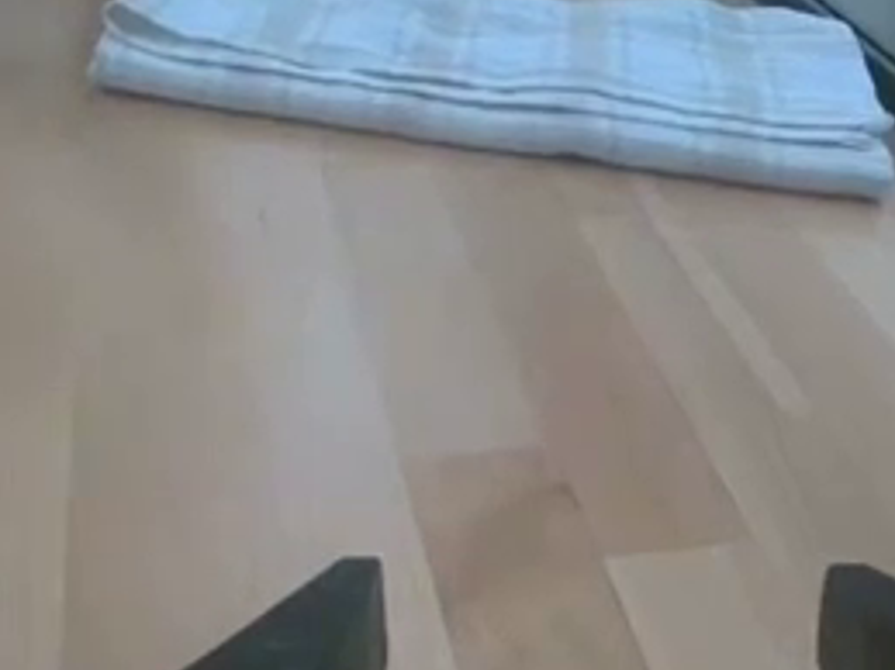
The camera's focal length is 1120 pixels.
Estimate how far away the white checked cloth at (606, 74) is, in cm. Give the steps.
True span ≈ 35.2 cm
Endpoints: (106, 7), (883, 112)
Span in pixels = √((883 − 106)² + (112 − 7)²) = 784 px
Depth = focal length × true span / span in pixels = 1120 × 35.2 / 784 = 50.3 cm
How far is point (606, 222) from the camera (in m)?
0.446
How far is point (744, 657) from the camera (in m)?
0.284
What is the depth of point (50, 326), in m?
0.359
